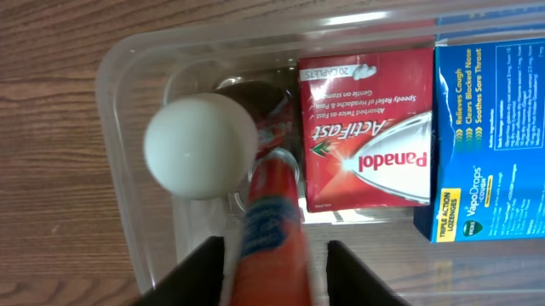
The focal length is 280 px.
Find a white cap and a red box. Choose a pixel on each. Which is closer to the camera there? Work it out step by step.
White cap: pixel (201, 132), depth ~ 7.0 cm
Red box: pixel (366, 90), depth ~ 14.6 cm
Compare the depths: 7.0 < 14.6
Closer: white cap
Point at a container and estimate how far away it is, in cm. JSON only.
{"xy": [167, 64], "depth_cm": 18.1}
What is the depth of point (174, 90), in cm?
18.4
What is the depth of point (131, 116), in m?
0.191
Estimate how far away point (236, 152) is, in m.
0.072
